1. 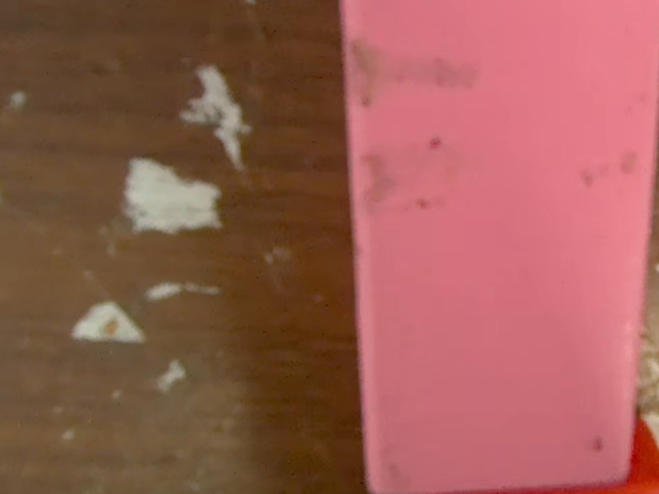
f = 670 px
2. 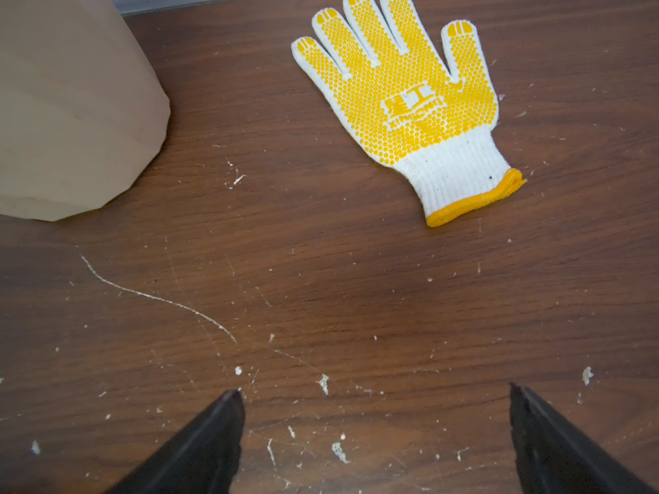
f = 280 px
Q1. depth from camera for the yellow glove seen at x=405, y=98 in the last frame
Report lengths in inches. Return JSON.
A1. {"estimate_in": 8.6}

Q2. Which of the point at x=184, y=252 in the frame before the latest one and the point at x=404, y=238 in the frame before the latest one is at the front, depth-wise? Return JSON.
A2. {"estimate": "point at x=404, y=238 in the frame before the latest one"}

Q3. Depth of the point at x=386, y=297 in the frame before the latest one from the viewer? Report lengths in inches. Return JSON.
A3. {"estimate_in": 2.5}

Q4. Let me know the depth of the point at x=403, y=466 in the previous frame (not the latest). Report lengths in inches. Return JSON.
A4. {"estimate_in": 2.8}

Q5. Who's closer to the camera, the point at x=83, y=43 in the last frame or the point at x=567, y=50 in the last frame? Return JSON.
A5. {"estimate": "point at x=83, y=43 in the last frame"}

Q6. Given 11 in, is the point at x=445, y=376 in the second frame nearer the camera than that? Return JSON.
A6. {"estimate": true}

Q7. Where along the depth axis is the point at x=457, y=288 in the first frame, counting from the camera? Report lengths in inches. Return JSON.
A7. {"estimate_in": 2.5}

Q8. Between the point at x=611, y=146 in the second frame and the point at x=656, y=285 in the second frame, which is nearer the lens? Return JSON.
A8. {"estimate": "point at x=656, y=285 in the second frame"}

